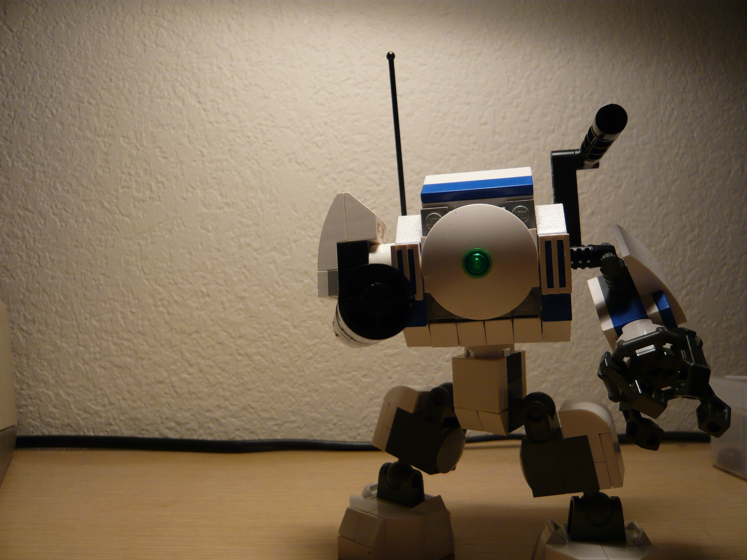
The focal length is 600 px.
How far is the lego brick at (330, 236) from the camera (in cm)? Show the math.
Endpoints: (342, 192), (327, 270)
Physical size: about 2.5 cm
Size in pixels = sqrt((342 - 327)^2 + (270 - 192)^2) = 79 px
Depth = focal length * physical size / size in pixels = 600 * 2.5 / 79 = 19.0 cm
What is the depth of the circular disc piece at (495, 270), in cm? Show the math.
Endpoints: (421, 261), (538, 261)
Physical size: about 3.2 cm
Size in pixels = 538 - 421 = 117 px
Depth = focal length * physical size / size in pixels = 600 * 3.2 / 117 = 16.4 cm
